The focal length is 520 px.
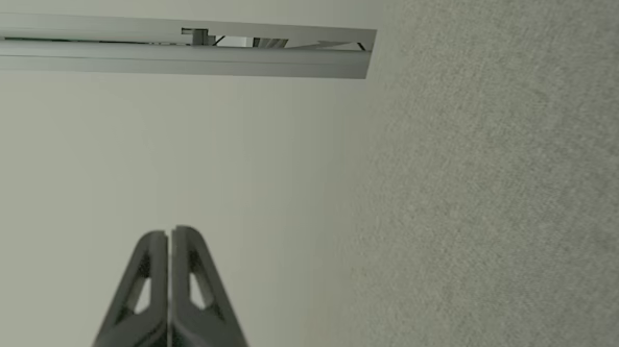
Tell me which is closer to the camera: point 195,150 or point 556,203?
point 556,203

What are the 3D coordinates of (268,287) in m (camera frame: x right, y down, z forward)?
(-0.065, 0.184, 0.837)

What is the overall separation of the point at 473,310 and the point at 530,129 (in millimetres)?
81

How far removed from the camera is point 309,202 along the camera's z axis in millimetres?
792

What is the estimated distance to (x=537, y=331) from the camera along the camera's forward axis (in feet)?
0.701

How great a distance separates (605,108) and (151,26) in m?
0.563

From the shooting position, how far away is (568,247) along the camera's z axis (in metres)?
0.204

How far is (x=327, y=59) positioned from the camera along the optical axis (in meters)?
0.724

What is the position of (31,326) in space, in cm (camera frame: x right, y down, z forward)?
(-46.1, 26.1, 77.6)

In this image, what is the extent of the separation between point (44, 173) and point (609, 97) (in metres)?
0.679

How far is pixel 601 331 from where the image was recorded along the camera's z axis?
0.189 m

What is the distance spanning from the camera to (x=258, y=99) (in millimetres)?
718

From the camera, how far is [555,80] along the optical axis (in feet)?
0.717

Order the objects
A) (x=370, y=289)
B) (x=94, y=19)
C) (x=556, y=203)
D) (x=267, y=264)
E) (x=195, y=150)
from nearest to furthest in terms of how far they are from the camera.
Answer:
1. (x=556, y=203)
2. (x=370, y=289)
3. (x=94, y=19)
4. (x=195, y=150)
5. (x=267, y=264)

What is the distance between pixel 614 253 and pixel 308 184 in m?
0.602

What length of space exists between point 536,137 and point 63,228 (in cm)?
67.9

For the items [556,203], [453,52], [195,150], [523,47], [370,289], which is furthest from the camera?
[195,150]

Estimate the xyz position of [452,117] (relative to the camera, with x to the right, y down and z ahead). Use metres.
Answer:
(0.067, -0.027, 0.281)

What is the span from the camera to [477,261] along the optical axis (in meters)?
0.251

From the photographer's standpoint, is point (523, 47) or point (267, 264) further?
point (267, 264)

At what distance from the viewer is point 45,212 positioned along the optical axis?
0.705m

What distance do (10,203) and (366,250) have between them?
22.45 inches

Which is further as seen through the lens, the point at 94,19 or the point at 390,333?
the point at 94,19
